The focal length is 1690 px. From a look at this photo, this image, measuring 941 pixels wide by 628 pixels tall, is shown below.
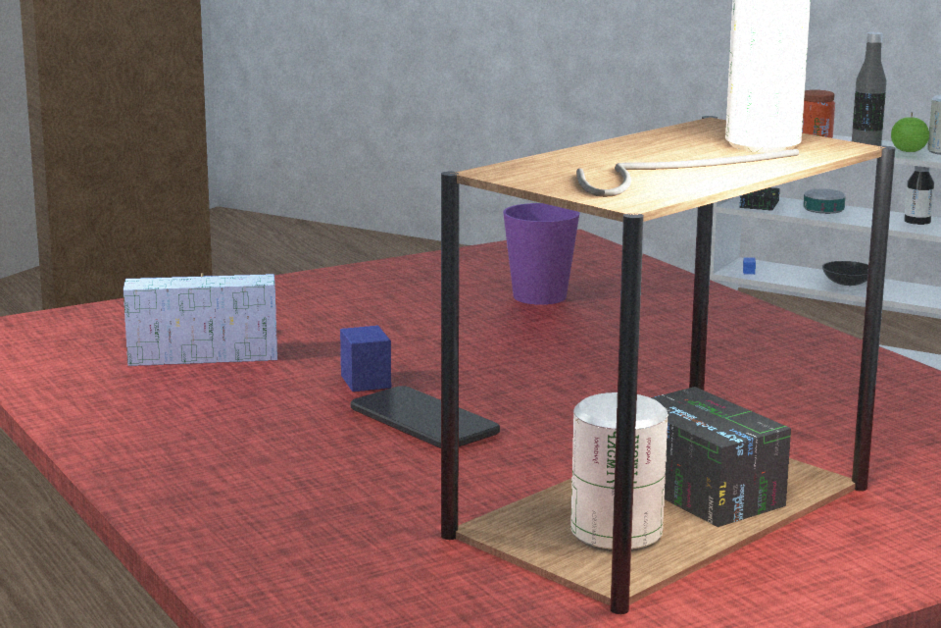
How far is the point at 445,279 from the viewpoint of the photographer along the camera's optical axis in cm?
131.0

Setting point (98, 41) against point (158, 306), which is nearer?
point (158, 306)

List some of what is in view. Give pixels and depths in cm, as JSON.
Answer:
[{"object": "block", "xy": [366, 358], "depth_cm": 169.8}, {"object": "can", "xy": [601, 471], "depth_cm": 132.0}]

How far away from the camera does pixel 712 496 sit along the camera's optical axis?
1.383 metres

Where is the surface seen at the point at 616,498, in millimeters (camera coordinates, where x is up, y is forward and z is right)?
(-134, 1229, 106)

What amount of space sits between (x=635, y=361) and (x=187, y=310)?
0.704 m

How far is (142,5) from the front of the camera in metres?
4.565

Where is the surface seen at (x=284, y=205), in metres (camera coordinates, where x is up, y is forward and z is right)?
(0.376, 5.876, -0.645)

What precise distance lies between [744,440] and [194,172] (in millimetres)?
3573

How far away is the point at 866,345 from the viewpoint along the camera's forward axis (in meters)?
1.436

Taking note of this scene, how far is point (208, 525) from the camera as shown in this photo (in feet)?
4.591

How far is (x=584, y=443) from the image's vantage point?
1.324m

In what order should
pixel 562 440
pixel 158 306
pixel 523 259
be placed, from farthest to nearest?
pixel 523 259
pixel 158 306
pixel 562 440

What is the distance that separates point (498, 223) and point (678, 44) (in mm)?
865

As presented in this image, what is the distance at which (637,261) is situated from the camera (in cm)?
117.3

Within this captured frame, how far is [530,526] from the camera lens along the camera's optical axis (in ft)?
4.545

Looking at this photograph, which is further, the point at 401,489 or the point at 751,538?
the point at 401,489

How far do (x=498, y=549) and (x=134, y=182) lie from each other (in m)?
3.518
